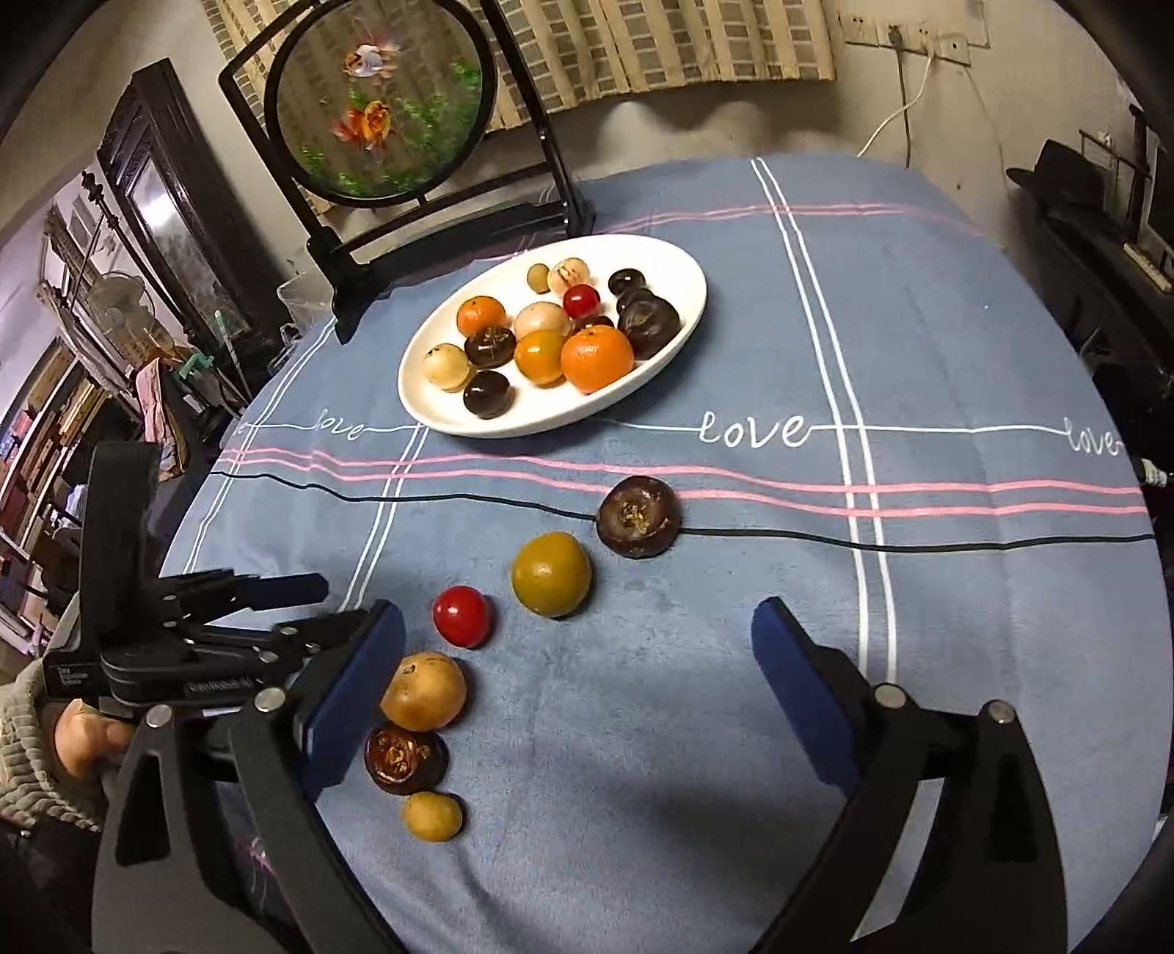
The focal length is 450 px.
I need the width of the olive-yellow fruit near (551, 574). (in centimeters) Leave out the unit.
4.0
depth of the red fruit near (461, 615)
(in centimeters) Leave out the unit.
21.6
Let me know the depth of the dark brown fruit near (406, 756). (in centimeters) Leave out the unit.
18.0
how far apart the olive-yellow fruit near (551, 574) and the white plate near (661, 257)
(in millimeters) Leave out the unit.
282
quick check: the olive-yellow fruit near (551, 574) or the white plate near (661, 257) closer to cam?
olive-yellow fruit
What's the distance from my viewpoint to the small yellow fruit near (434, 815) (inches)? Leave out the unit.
6.2
